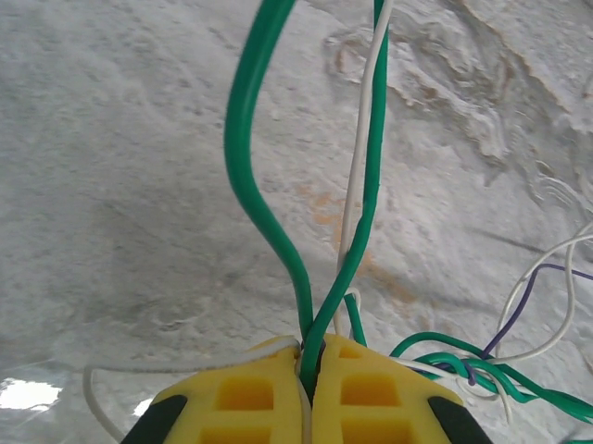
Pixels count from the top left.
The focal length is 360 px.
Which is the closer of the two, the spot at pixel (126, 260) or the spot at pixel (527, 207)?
spot at pixel (126, 260)
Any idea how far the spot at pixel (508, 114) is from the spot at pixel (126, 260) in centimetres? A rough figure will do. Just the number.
18
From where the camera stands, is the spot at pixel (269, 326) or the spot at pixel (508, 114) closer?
spot at pixel (269, 326)
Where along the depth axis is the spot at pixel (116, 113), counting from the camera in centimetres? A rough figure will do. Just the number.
11
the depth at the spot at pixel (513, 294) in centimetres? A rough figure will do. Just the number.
18
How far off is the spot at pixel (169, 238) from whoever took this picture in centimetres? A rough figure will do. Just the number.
12
